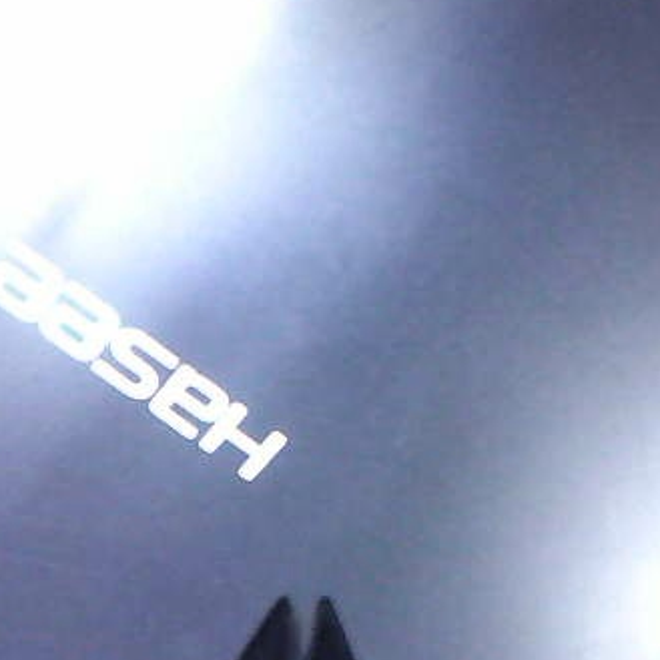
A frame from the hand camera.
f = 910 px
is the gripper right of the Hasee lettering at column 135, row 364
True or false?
true
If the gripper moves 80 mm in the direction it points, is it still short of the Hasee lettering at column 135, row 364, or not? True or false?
false
